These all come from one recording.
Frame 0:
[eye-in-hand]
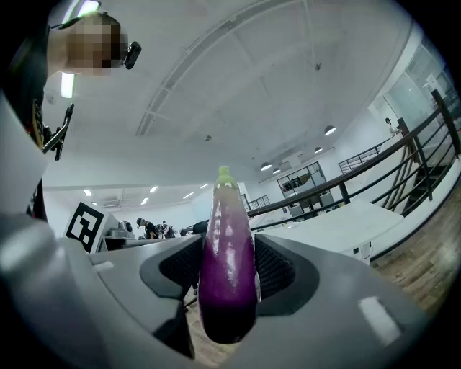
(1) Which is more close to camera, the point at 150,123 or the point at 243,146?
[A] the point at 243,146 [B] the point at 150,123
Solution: B
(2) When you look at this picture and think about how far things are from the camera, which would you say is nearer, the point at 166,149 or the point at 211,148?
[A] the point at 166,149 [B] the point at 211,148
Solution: A
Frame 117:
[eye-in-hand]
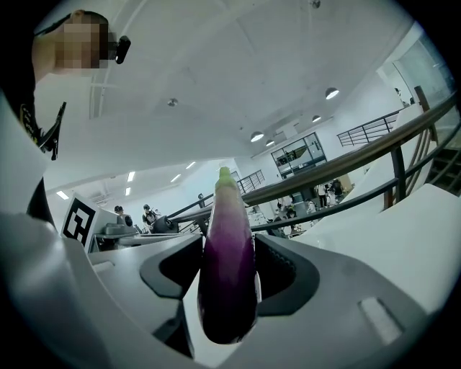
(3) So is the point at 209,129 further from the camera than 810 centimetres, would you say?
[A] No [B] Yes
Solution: A
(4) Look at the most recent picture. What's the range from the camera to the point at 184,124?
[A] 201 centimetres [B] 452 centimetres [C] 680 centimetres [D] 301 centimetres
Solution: D
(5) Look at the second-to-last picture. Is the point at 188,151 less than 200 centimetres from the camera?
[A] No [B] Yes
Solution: A
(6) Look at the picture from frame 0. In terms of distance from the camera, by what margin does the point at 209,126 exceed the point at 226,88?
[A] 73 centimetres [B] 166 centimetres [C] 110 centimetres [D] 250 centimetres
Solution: C
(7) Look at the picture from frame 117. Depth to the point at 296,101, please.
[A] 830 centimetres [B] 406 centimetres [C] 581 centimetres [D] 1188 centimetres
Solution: B
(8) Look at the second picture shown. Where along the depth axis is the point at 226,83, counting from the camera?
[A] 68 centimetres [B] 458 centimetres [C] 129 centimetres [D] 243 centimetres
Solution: D
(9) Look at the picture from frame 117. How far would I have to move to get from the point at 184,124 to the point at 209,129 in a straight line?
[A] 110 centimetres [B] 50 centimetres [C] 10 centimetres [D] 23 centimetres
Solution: A
